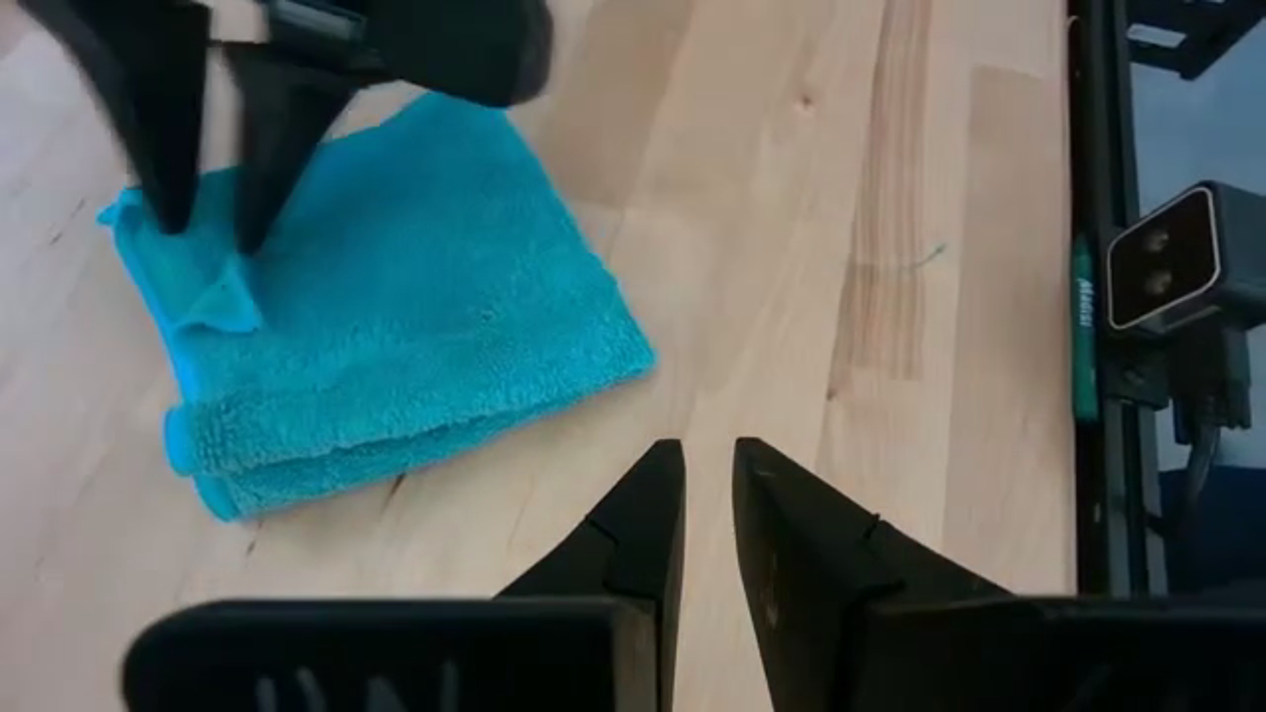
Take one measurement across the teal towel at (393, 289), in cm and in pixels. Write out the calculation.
Physical size: about 14.6 cm
Endpoints: (173, 361), (576, 231)
Apparent size = sqrt((576 - 173)^2 + (361 - 231)^2) = 423 px
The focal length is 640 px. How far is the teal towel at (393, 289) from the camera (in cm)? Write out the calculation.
Depth = focal length * physical size / apparent size = 640 * 14.6 / 423 = 22.1 cm
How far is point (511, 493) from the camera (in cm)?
21.8
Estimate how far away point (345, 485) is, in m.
0.209
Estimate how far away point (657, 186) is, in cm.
27.5
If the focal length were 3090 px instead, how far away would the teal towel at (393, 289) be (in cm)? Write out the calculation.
Depth = focal length * physical size / apparent size = 3090 * 14.6 / 423 = 106.7 cm
